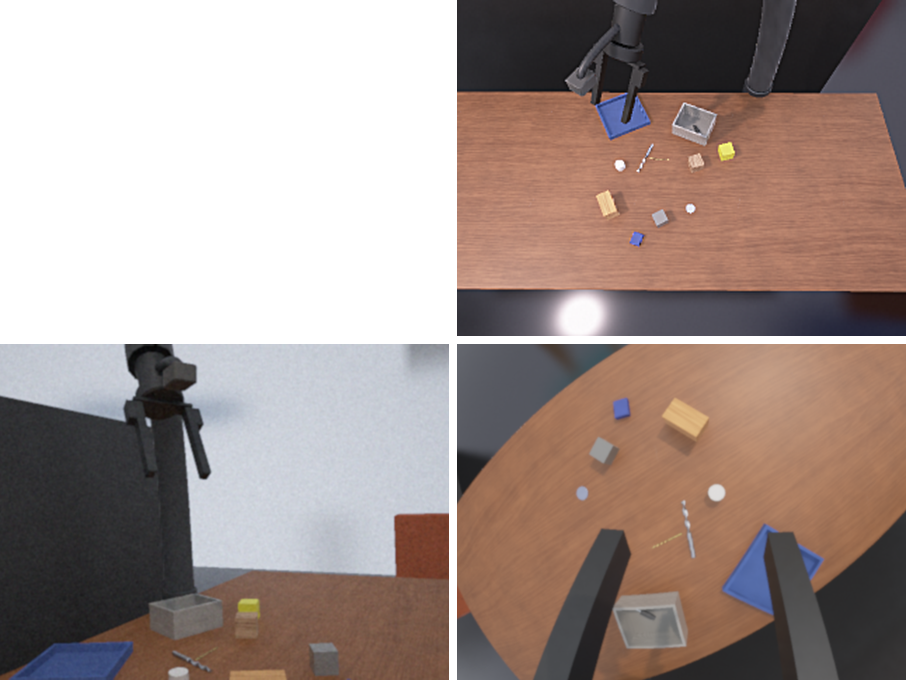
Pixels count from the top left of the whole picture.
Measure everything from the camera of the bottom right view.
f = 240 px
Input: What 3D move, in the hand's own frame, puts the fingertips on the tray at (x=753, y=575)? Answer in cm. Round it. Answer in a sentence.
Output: From the current fingertip position, the tray at (x=753, y=575) is reached by moving 8 centimetres to the right, 25 centimetres down and 17 centimetres forward.
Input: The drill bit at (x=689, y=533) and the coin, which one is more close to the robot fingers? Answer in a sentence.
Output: Of the drill bit at (x=689, y=533) and the coin, the one with less distance to the fingertips is the drill bit.
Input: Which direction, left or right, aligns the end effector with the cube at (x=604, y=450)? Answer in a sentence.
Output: To line up with the cube at (x=604, y=450), the gripper must shift left.
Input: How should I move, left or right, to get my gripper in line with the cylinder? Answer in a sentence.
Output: To reach the cylinder, the hand has to go right.
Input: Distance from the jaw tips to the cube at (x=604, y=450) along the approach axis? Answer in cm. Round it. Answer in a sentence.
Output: The forward offset of the cube at (x=604, y=450) from the gripper's fingertips along the approach axis is 24 centimetres.
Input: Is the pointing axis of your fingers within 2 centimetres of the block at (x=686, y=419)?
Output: no
